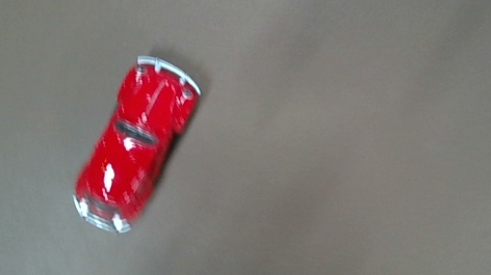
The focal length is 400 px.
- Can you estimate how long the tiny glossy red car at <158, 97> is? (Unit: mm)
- That's around 121 mm.
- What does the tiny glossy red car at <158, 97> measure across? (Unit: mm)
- Maybe 40 mm.
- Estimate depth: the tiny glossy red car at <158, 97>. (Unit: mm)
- I'd estimate 244 mm.
